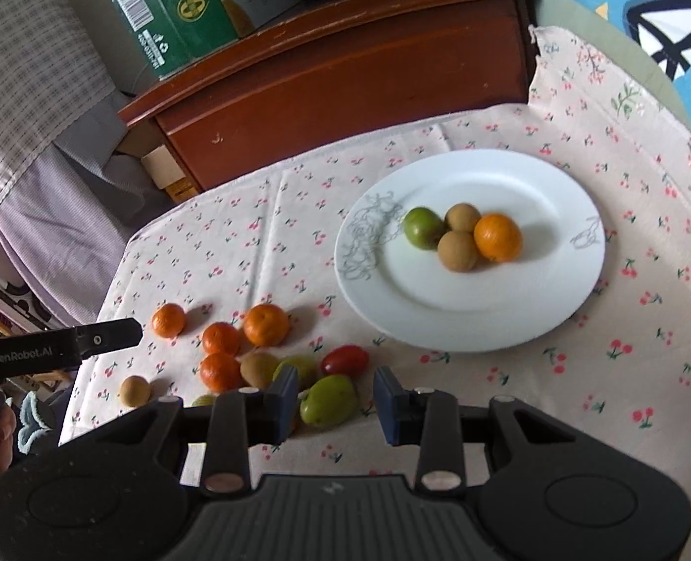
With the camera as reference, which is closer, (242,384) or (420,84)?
(242,384)

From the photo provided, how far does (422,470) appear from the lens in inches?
2.41

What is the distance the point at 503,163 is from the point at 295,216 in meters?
0.20

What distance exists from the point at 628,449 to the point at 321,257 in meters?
0.27

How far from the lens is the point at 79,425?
276 mm

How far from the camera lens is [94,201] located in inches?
20.08

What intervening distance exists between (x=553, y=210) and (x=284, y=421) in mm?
250

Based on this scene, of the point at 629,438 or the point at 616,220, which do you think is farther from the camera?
the point at 616,220

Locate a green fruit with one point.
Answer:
(202, 400)

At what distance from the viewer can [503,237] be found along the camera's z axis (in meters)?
0.22

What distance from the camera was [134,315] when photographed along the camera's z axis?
1.163ft

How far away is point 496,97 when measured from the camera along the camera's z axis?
358 millimetres

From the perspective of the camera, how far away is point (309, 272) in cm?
30.4

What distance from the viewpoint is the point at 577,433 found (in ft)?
0.21

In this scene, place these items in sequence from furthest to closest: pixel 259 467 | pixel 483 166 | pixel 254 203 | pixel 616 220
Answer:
1. pixel 254 203
2. pixel 483 166
3. pixel 616 220
4. pixel 259 467

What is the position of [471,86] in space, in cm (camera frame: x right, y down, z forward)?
(14.1, -21.5, 35.1)

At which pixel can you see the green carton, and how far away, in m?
(179, 10), 0.267 m

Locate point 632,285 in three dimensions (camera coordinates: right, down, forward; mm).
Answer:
(192, 2, 192)

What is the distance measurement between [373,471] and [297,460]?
1.90 inches
